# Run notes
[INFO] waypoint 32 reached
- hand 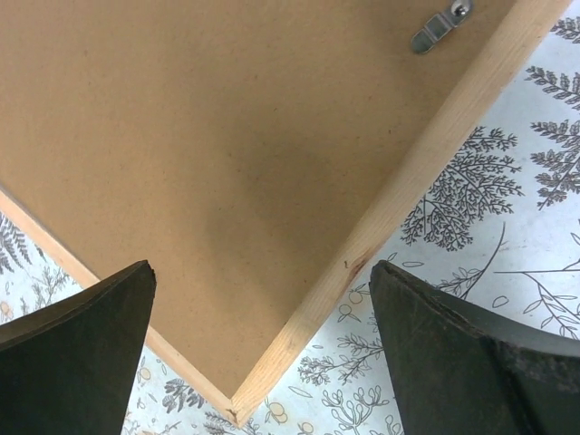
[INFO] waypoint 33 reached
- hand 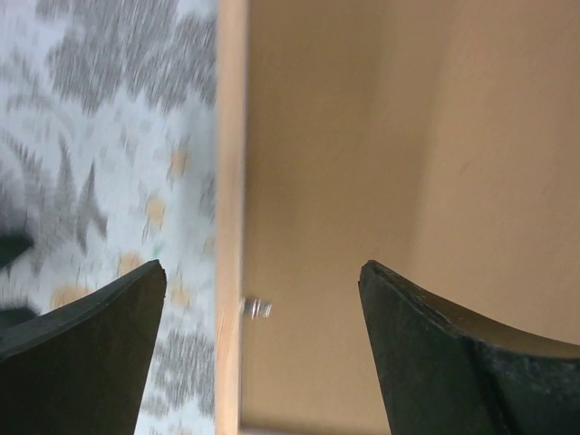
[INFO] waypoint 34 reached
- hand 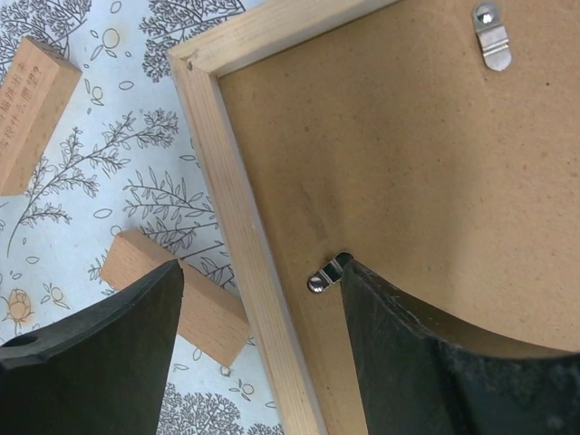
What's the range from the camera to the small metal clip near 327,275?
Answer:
roughly 16 centimeters
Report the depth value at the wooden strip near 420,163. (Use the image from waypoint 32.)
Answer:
roughly 17 centimeters
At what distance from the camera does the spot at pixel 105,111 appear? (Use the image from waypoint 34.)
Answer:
roughly 18 centimeters
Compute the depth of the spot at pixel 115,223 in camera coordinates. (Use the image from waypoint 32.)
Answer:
roughly 22 centimeters
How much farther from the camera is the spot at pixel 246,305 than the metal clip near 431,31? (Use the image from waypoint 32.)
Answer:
roughly 5 centimeters
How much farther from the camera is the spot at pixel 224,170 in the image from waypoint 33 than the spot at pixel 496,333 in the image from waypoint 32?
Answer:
15 centimeters
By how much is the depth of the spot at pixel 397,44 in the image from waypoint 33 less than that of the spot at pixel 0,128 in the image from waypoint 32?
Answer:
3 centimeters
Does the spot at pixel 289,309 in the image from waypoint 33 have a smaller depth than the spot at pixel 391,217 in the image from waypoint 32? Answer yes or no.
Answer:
no
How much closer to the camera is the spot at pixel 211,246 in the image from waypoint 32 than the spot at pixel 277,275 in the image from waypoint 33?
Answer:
4 centimeters
